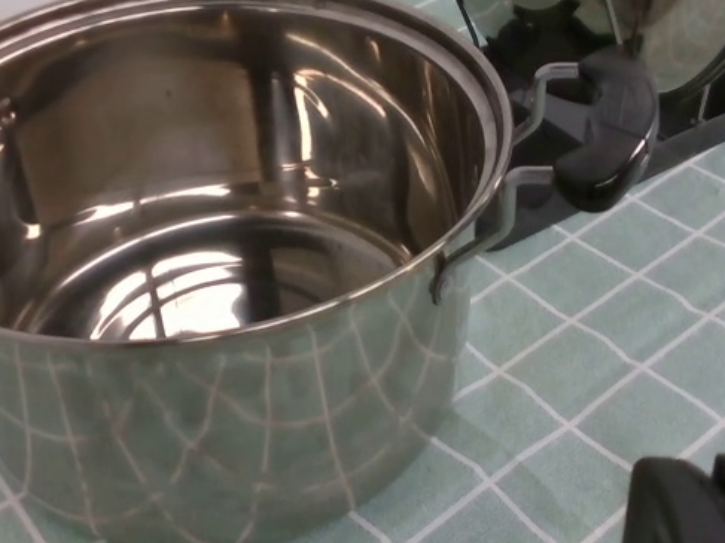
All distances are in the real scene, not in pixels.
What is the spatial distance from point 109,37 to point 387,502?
233mm

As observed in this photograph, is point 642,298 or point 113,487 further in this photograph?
point 642,298

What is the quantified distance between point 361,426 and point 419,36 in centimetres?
16.4

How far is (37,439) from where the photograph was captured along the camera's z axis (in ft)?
0.951

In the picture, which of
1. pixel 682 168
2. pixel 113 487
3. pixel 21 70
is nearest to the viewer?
pixel 113 487

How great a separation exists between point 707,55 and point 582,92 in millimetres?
173

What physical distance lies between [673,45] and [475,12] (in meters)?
0.131

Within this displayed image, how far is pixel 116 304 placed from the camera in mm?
429

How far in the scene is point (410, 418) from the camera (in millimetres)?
323

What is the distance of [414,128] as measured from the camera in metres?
0.386

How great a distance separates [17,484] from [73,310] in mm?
92

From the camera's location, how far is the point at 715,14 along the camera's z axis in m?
0.414

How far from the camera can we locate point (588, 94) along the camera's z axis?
0.289 metres

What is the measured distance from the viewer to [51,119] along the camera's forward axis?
399 millimetres

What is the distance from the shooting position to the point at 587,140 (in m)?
0.262

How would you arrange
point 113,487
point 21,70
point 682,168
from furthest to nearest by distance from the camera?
point 682,168
point 21,70
point 113,487

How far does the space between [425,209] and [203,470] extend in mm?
167

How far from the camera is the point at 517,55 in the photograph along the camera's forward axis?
532 millimetres

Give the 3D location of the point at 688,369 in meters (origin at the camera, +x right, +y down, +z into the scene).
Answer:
(0.141, 0.043, 0.394)

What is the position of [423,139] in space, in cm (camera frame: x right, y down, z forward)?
(2.6, -5.6, 38.3)

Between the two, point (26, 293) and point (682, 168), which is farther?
point (682, 168)

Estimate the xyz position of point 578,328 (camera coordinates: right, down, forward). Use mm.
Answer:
(99, 26, 414)

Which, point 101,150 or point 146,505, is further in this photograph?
point 101,150
